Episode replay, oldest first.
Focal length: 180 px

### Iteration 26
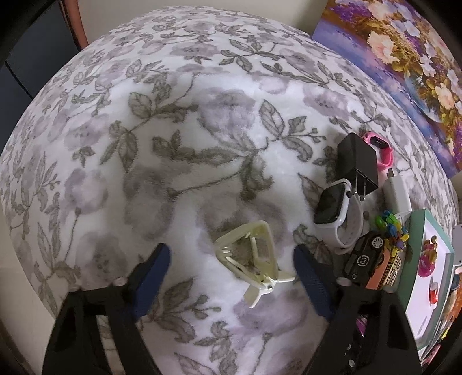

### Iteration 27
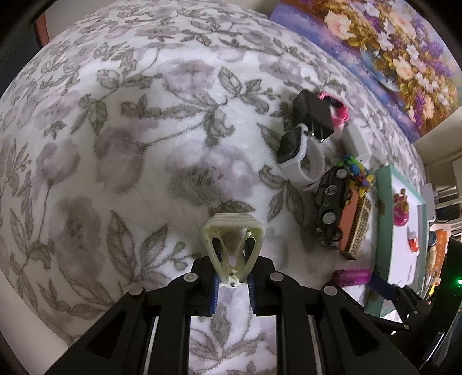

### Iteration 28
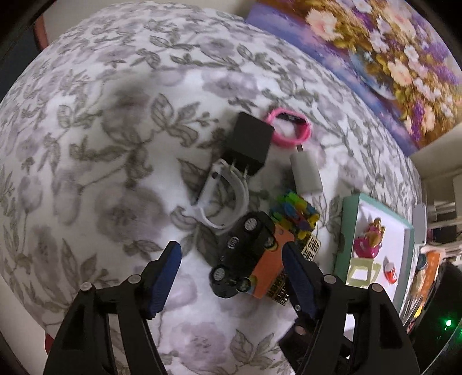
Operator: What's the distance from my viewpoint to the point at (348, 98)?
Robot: about 27.1 cm
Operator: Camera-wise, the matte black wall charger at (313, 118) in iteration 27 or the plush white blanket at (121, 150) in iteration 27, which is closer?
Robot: the plush white blanket
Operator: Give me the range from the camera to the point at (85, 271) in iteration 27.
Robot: about 9.8 cm
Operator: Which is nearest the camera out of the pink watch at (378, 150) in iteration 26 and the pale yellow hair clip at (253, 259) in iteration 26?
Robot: the pale yellow hair clip
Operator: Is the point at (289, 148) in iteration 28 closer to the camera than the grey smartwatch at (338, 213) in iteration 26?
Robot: no
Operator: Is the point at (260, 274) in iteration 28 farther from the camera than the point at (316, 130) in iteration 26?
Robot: no
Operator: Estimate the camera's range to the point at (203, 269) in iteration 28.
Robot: about 15.2 cm
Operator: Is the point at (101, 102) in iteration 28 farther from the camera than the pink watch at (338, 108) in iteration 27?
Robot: no
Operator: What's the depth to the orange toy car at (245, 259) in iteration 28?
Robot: about 12.8 cm
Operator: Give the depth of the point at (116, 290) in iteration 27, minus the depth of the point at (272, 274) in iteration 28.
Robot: -4.5 cm
